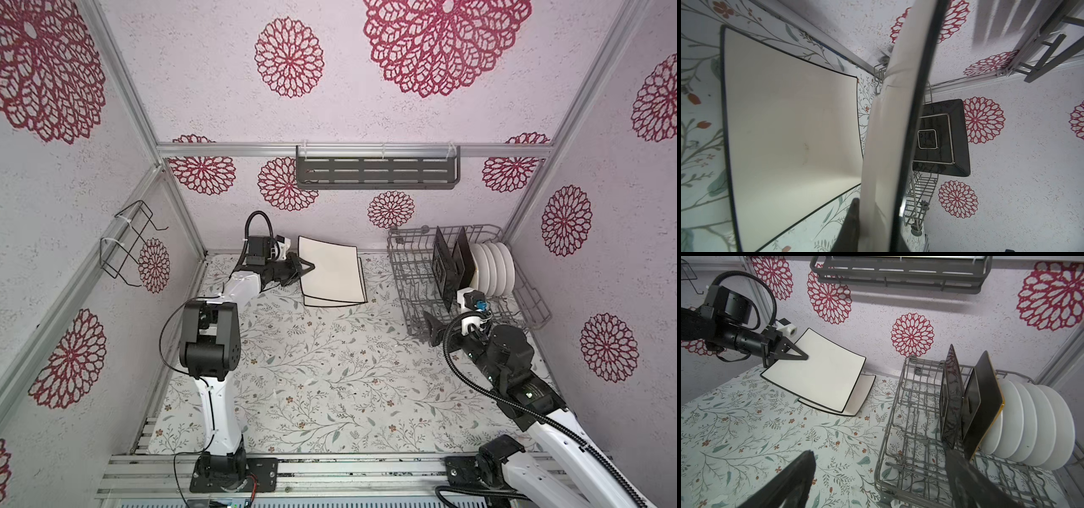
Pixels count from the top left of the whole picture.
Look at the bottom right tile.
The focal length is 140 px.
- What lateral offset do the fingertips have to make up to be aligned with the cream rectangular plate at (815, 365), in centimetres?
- The off-center distance of the cream rectangular plate at (815, 365) from the gripper centerline is 19.6 cm to the left.
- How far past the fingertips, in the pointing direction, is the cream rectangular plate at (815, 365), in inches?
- Ignoring sideways offset, the cream rectangular plate at (815, 365) is ahead of the fingertips along the tool axis by 13.6 in.
